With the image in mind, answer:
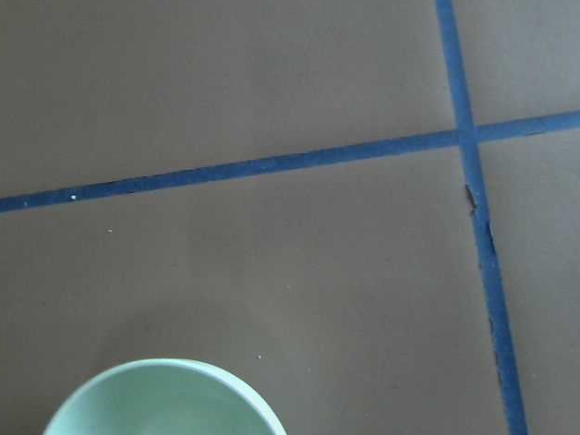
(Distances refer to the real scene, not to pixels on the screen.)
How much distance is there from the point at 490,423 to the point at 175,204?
226mm

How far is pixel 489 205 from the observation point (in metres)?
0.249

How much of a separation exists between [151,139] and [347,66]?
5.33 inches

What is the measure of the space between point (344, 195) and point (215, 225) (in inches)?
3.27

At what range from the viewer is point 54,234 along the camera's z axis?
0.929 feet

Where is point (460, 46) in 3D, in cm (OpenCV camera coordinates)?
(10.4, -10.4, 26.0)

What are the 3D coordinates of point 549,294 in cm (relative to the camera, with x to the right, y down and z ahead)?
(14.6, 4.3, 24.0)

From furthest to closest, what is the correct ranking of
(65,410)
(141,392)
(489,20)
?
(489,20) > (141,392) > (65,410)

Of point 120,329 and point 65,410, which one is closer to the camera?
point 65,410

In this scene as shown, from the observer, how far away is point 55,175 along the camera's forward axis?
0.287 meters

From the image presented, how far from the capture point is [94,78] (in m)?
0.290

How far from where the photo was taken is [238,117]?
274 millimetres

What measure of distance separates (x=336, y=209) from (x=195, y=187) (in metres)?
0.091

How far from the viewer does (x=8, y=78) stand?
0.299 metres

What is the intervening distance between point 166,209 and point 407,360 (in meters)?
0.174

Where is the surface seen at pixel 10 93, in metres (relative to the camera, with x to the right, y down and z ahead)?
(-0.196, -0.087, 0.298)

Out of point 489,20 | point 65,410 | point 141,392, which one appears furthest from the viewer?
point 489,20

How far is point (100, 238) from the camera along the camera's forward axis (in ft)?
0.914

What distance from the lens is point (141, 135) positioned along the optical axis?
0.924ft

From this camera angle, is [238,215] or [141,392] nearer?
[141,392]

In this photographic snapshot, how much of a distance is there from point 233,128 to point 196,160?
3.1 cm

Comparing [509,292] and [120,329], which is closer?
[509,292]

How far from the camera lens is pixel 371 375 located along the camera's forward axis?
248mm
